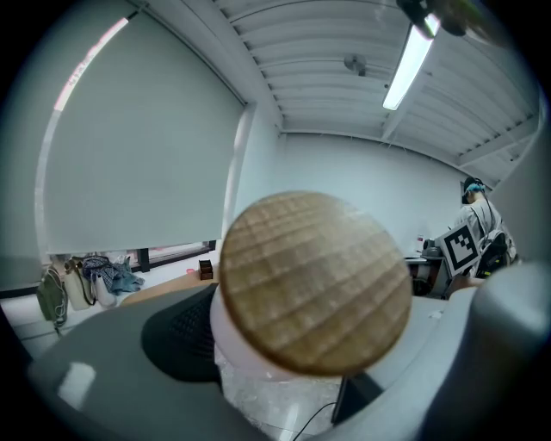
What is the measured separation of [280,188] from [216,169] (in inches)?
52.45

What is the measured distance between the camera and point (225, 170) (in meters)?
1.501

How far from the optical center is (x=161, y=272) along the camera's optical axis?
0.900 meters

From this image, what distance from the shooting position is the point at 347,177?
2.074 metres

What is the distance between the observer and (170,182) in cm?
91.2

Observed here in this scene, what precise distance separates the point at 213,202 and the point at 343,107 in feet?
7.750

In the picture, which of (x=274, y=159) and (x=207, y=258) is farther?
(x=274, y=159)

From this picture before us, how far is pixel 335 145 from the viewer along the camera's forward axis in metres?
2.115

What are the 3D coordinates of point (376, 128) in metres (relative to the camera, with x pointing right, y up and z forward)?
(1.834, 1.644, 1.697)

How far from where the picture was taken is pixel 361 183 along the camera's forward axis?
1.999 metres

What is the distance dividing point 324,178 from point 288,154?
840 mm

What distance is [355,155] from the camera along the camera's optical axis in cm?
200.2

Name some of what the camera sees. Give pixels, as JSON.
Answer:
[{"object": "round wooden lid", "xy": [314, 280]}]

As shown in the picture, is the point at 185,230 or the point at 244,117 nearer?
the point at 185,230

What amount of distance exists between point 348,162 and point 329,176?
44.3cm

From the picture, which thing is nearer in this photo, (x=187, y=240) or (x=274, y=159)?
(x=187, y=240)

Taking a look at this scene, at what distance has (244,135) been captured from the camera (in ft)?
4.998

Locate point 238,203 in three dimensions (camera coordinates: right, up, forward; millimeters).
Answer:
(-469, 204, 1607)
